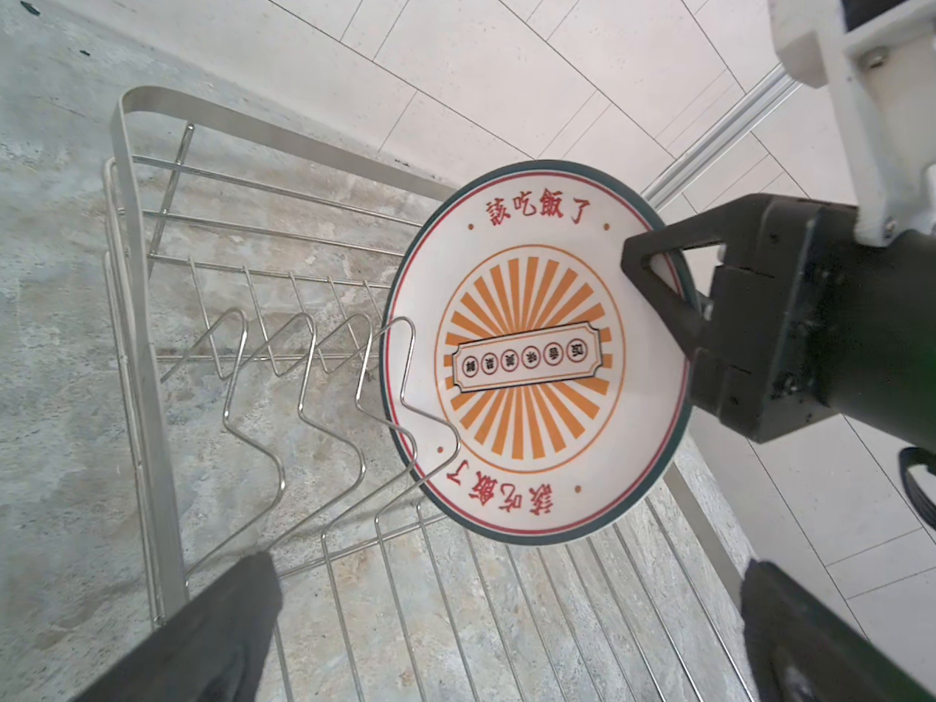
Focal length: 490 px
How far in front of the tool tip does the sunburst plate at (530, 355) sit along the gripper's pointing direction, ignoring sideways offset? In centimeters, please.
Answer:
approx. 18 cm
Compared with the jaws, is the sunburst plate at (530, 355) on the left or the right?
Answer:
right
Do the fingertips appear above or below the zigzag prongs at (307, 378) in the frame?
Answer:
below
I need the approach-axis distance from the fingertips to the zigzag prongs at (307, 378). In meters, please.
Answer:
approx. 0.18 m
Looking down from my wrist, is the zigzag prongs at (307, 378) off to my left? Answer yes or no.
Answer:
yes
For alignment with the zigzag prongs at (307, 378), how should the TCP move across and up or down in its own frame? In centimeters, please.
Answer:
left by 12 cm and down by 9 cm
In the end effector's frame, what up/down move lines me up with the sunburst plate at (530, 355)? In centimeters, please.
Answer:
down by 7 cm
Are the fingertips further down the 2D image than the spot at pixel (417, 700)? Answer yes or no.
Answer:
no
